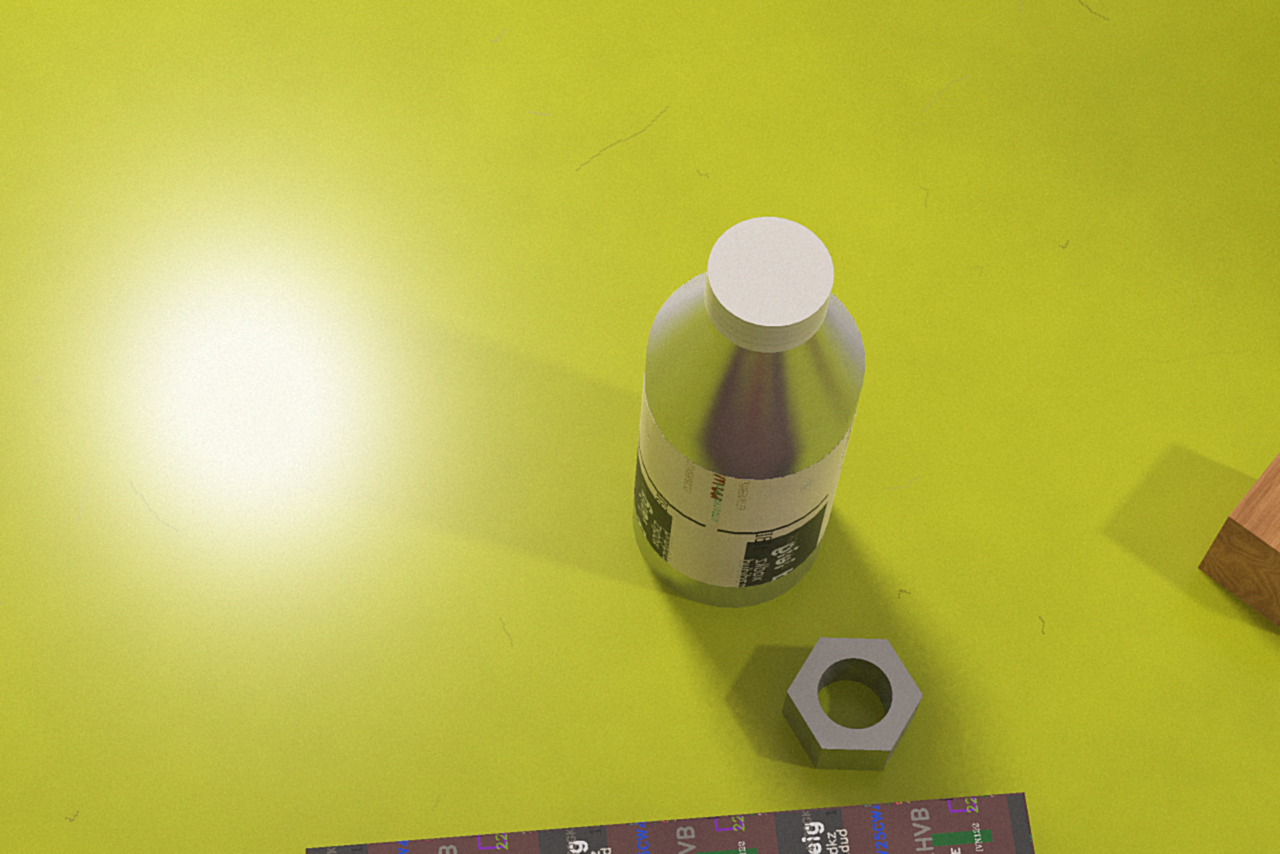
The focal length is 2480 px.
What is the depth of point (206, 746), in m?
0.677
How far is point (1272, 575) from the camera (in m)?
0.688
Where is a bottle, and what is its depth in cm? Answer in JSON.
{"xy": [745, 417], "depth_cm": 60.8}
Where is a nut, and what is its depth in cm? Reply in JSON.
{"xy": [863, 669], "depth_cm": 68.4}
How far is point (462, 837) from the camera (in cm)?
63.0
